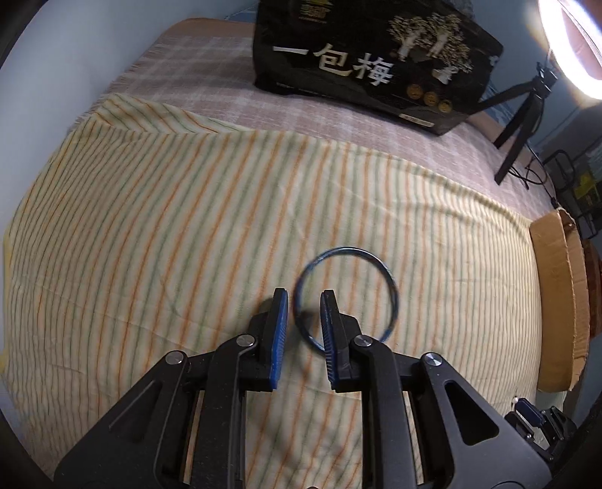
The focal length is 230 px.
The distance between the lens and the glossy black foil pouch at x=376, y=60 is 6 in.
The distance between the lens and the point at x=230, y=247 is 5 in.
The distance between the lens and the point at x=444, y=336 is 5 in.
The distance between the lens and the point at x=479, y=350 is 5 in.
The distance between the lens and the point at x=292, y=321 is 5 in.
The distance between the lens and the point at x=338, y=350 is 3 in.
